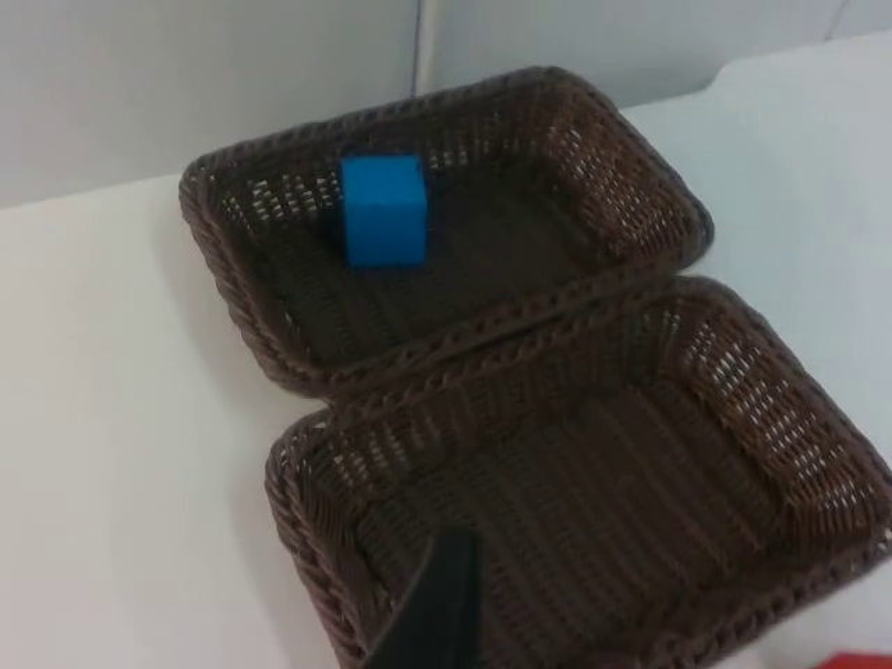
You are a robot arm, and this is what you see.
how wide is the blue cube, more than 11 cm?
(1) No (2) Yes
1
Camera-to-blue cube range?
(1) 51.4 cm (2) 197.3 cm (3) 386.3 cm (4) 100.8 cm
1
